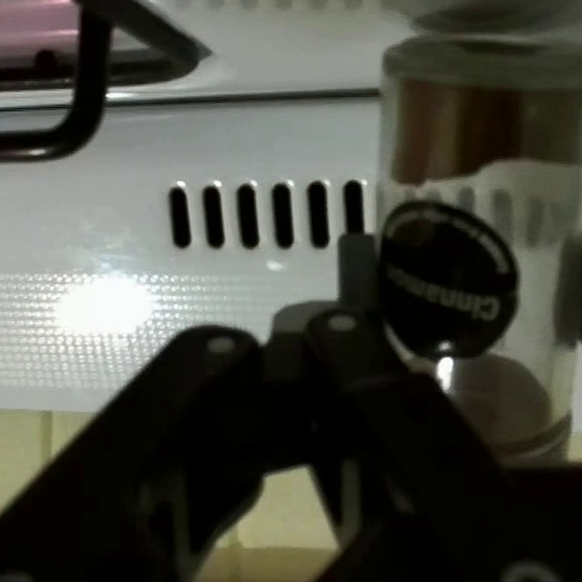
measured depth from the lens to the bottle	0.14 metres.
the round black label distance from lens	0.14 metres.
